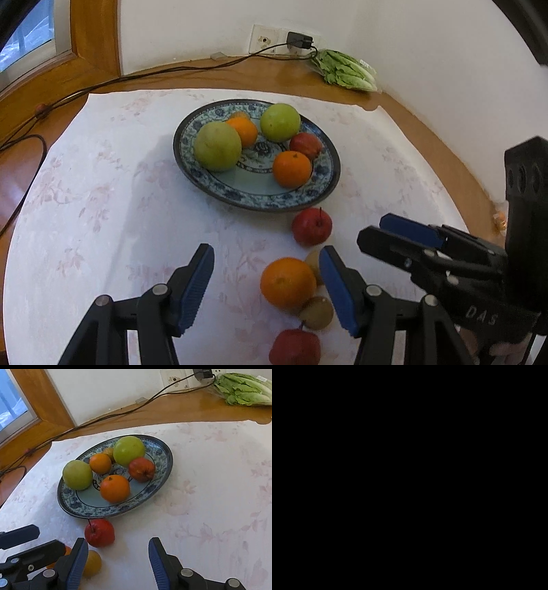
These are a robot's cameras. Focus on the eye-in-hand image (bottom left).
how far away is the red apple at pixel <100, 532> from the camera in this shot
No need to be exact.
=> ~15 cm
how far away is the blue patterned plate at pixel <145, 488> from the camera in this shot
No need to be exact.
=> ~20 cm
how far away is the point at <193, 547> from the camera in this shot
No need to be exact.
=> ~14 cm
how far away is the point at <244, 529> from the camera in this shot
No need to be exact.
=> ~13 cm
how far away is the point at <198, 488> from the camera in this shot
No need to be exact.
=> ~19 cm
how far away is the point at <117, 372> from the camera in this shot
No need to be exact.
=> ~44 cm
